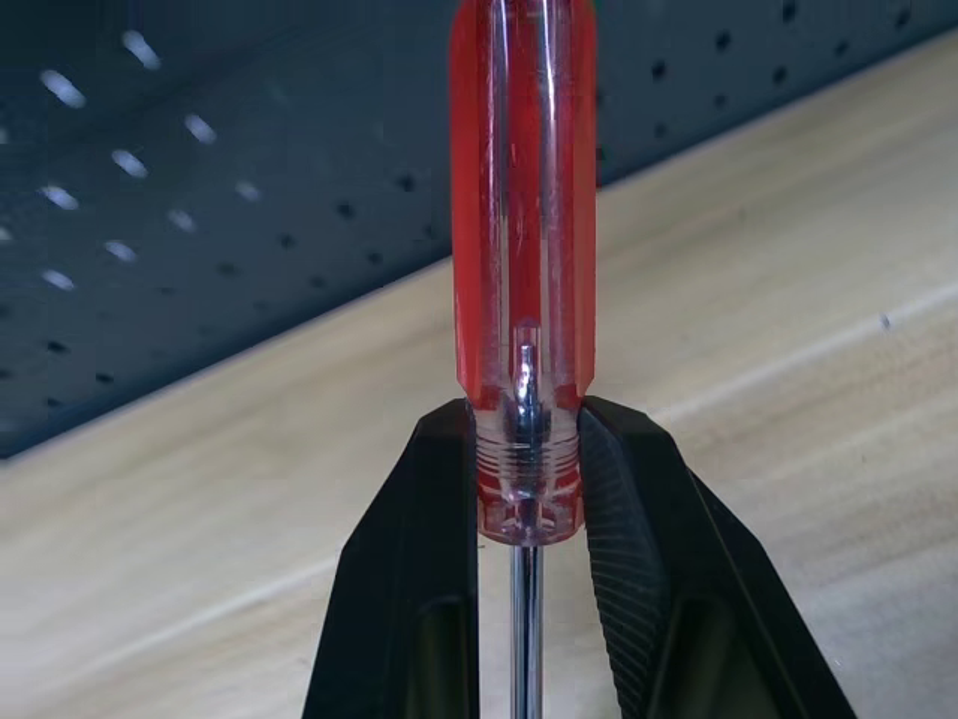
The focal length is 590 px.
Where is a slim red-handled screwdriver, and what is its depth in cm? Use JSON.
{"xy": [520, 53], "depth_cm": 8.3}
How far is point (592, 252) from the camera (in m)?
0.092
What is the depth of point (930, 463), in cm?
15.4
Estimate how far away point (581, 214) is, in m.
0.089
